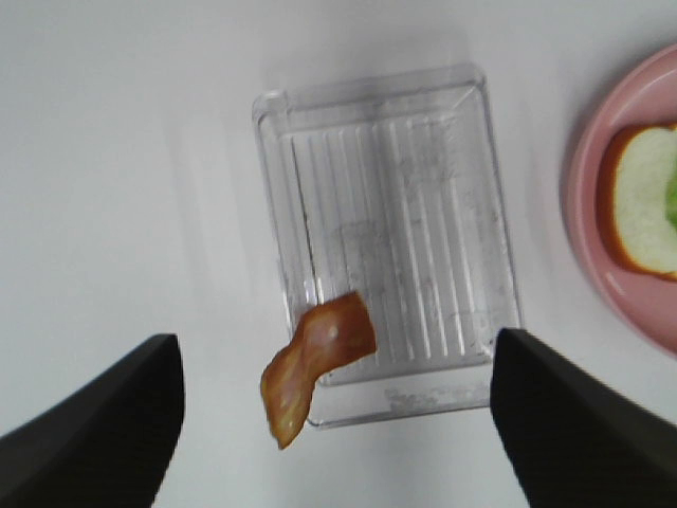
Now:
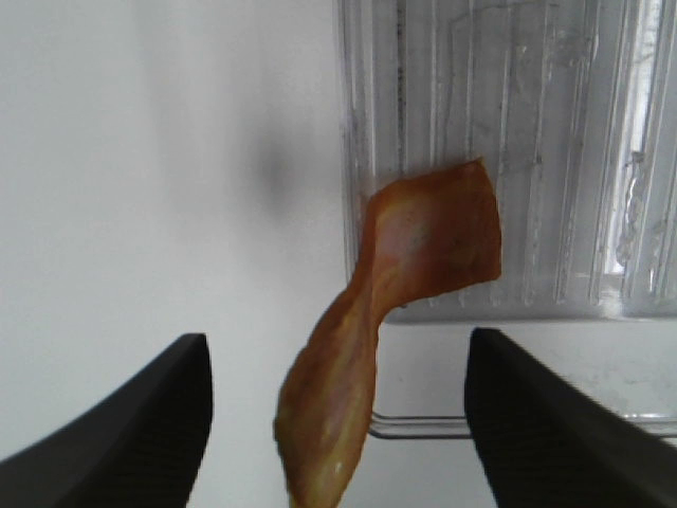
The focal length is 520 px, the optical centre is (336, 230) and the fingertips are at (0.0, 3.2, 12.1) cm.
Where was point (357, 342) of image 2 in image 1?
[295, 370]
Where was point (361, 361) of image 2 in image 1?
[299, 381]
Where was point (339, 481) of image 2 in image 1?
[291, 430]
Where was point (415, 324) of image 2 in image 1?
[339, 385]
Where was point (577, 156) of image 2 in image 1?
[400, 285]
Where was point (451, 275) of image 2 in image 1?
[351, 353]
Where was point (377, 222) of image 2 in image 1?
[308, 327]
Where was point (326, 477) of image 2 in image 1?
[284, 424]
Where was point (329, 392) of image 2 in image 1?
[282, 384]
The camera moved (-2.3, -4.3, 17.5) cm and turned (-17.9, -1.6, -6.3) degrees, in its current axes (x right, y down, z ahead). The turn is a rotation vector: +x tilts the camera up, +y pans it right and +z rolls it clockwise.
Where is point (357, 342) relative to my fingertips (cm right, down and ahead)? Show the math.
Same point in image 1: (295, 370)
Lens distortion: small
With the camera's turn undone = (295, 370) rotated by (17.9, 1.6, 6.3) degrees = (305, 200)
Shift in y = 200 − 342 = -142 px
Pixels from centre = 200 − 230 = -30 px
Depth = (focal length × move down − pixels from centre × move ahead) / shift = (520 × (-4.3) − (-30) × 17.5) / (-142) = (-2236 − (-525)) / (-142) = -1711 / (-142) = 12.0 cm
Right of the camera = (x − centre x) × depth / focal length = (357 − 336) × 12.0 / 520 = 0.5 cm
Down from the camera = (y − centre y) × depth / focal length = (342 − 230) × 12.0 / 520 = 2.6 cm
From the fingertips = (right, down, depth) − fingertips = (0.5, 2.6, 12.0) − (0.0, 3.2, 12.1) = (0.5, -0.6, -0.1) cm
Is that point where the fingertips would close? yes
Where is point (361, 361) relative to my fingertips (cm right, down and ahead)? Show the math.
Same point in image 1: (299, 381)
Lens distortion: small
With the camera's turn undone = (299, 381) rotated by (17.9, 1.6, 6.3) degrees = (308, 211)
Shift in y = 211 − 361 = -150 px
Pixels from centre = 211 − 230 = -19 px
Depth = (focal length × move down − pixels from centre × move ahead) / shift = (520 × (-4.3) − (-19) × 17.5) / (-150) = (-2236 − (-332.5)) / (-150) = -1903.5 / (-150) = 12.7 cm
Right of the camera = (x − centre x) × depth / focal length = (361 − 336) × 12.7 / 520 = 0.6 cm
Down from the camera = (y − centre y) × depth / focal length = (361 − 230) × 12.7 / 520 = 3.2 cm
From the fingertips = (right, down, depth) − fingertips = (0.6, 3.2, 12.7) − (0.0, 3.2, 12.1) = (0.6, 0.0, 0.6) cm
Is that point where the fingertips would close? maybe
